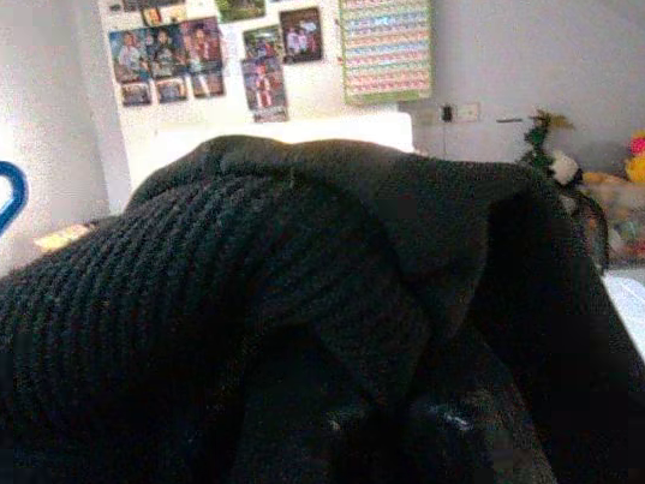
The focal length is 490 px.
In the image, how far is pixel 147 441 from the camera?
0.216ft

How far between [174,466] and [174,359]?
0.017 metres

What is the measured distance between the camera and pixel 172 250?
0.060 metres

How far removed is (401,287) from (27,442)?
0.053 metres

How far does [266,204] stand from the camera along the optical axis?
6.1 cm

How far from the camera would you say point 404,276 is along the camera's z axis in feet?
0.199

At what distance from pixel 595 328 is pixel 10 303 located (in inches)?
3.62

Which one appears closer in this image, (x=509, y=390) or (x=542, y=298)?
(x=509, y=390)

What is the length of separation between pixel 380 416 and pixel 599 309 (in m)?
0.050

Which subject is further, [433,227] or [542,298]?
[542,298]

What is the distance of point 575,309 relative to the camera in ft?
0.278

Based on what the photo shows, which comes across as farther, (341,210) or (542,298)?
(542,298)

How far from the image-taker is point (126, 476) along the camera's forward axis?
6.6cm

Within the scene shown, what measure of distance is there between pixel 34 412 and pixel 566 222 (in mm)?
83

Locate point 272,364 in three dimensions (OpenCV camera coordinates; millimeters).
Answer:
(-6, 16, 62)

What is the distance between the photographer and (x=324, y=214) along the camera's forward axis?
0.199 feet

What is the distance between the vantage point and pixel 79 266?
6.2 centimetres

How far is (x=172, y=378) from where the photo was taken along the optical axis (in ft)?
0.206

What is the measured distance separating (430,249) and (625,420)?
62 millimetres

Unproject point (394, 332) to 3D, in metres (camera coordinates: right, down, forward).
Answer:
(0.009, 0.011, 0.059)

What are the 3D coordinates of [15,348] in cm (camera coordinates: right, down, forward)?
(-3.9, 1.3, 6.1)
